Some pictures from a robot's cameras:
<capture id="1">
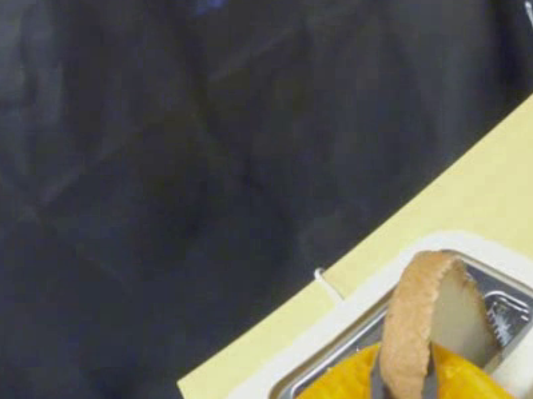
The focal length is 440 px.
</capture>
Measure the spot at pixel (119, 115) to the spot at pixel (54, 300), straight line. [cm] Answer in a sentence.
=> It's about 37.3 centimeters.
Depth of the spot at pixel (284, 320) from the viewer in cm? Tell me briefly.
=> Maybe 47.3 centimeters.
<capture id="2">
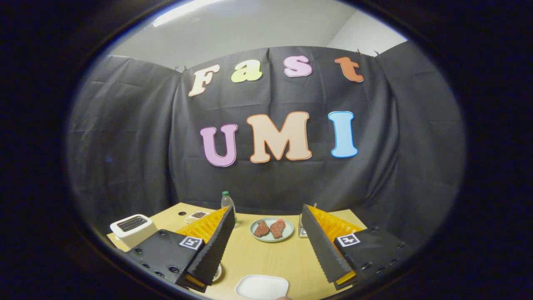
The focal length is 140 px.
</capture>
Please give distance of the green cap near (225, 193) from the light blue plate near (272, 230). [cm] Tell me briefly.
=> Somewhere around 29.1 centimeters.
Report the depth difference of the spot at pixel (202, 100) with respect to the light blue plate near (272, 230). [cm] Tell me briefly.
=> Approximately 33.5 centimeters.
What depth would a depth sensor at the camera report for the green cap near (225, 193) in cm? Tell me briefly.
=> About 57.5 centimeters from the camera.
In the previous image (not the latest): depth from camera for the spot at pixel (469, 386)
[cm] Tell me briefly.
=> Looks like 10.2 centimeters.
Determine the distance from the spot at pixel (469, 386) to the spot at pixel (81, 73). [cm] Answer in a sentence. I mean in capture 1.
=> It's about 61.2 centimeters.
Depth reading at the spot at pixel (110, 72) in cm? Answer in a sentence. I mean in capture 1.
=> It's roughly 56.9 centimeters from the lens.
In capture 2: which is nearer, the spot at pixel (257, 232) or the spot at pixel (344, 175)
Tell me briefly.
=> Going with the spot at pixel (257, 232).
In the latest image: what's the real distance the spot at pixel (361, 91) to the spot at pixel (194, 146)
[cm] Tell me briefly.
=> Around 124.2 centimeters.
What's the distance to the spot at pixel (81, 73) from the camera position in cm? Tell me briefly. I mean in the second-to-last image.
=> About 55.8 centimeters from the camera.
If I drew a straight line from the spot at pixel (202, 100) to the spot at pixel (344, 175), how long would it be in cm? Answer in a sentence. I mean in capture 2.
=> I get 115.3 centimeters.
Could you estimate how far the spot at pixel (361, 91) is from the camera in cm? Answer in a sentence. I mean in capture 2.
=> Its depth is about 66.3 centimeters.
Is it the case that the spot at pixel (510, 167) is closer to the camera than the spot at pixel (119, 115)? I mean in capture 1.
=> yes
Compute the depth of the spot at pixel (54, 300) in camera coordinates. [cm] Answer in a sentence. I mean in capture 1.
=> That's 67.9 centimeters.
